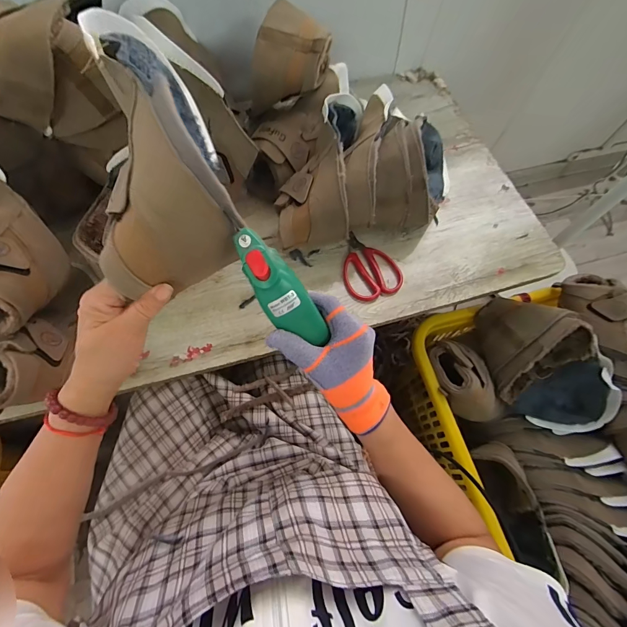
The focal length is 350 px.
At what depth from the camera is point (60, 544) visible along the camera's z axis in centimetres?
30.0

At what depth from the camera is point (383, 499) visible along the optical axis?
31.7cm

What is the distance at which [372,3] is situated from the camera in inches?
29.53

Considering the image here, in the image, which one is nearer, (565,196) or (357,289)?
(357,289)

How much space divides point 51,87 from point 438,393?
0.758m

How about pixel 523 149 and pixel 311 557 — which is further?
pixel 523 149

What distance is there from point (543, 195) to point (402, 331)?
3.292ft

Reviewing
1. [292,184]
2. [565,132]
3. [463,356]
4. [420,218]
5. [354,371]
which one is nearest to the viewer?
[354,371]

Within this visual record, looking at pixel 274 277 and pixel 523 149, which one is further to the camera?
pixel 523 149

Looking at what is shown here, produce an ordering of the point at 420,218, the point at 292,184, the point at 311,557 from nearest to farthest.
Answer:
1. the point at 311,557
2. the point at 292,184
3. the point at 420,218

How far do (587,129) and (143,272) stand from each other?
1824 mm

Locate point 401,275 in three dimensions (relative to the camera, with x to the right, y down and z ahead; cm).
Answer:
(15.5, -6.8, 63.2)

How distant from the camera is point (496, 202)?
0.735 meters

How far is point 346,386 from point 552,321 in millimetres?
550

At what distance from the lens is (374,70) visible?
0.873 meters

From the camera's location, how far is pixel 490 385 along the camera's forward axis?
72.5 centimetres

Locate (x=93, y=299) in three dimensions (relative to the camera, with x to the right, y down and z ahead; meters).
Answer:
(-0.175, -0.011, 0.269)

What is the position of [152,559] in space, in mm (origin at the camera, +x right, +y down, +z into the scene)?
(-135, 205, 283)

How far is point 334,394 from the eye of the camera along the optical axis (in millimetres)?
349

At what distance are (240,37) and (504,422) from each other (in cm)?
97.7

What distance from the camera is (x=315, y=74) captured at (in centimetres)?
56.9

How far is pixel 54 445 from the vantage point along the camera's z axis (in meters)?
0.288

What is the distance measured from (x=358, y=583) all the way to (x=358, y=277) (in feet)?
1.524
